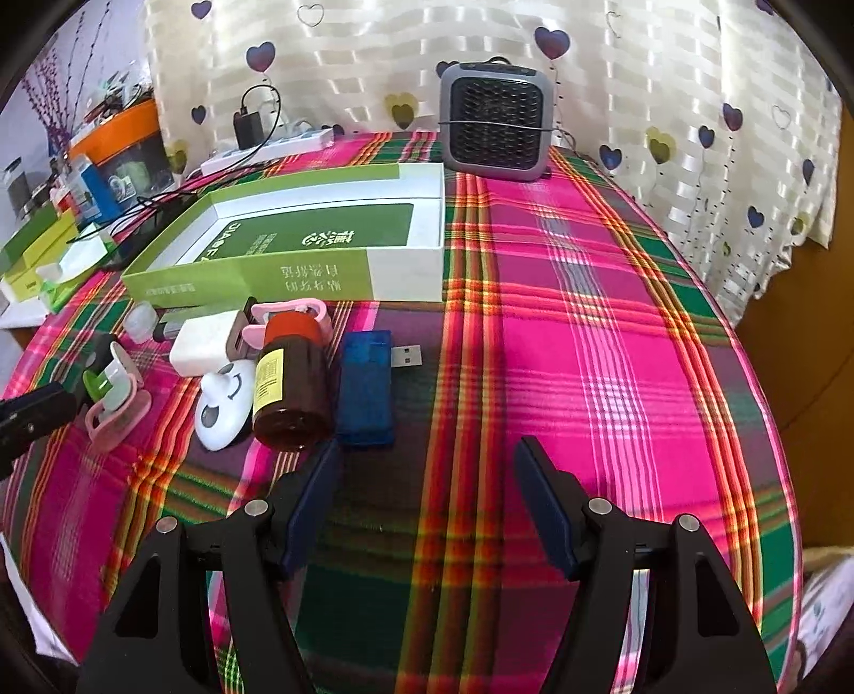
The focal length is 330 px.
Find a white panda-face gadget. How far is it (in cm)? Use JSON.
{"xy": [224, 403], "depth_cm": 11.4}
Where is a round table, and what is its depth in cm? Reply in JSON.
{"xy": [614, 342], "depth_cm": 15.8}
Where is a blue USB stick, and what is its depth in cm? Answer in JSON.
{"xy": [366, 390], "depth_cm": 13.0}
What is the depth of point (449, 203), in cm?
26.4
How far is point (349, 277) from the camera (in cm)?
16.7
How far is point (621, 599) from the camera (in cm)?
4.2
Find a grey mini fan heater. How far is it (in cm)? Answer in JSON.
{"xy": [494, 123], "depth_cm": 25.8}
